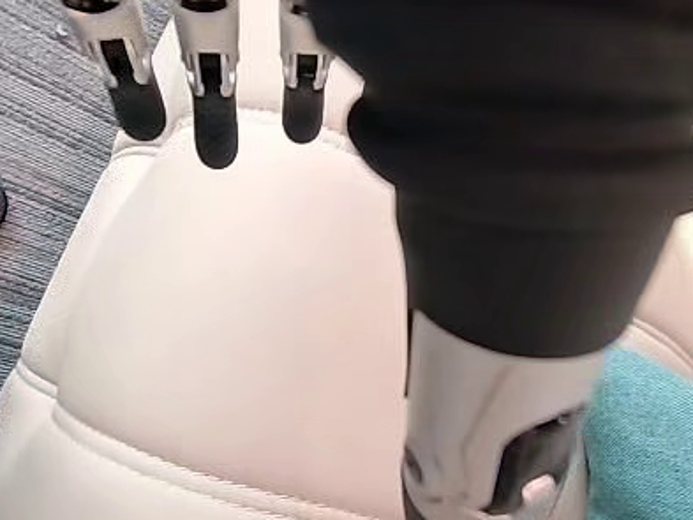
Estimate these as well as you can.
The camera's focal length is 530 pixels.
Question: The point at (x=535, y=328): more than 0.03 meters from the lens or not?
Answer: yes

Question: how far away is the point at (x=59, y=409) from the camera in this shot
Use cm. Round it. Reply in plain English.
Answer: From where the picture was taken, the point at (x=59, y=409) is about 25 centimeters away.

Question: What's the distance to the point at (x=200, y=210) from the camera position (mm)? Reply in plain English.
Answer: Measured from the camera, the point at (x=200, y=210) is 253 millimeters away.

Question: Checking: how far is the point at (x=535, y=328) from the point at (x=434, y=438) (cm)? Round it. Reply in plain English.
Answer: As the crow flies, the point at (x=535, y=328) to the point at (x=434, y=438) is 3 centimeters.

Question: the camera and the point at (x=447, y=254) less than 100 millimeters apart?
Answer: yes

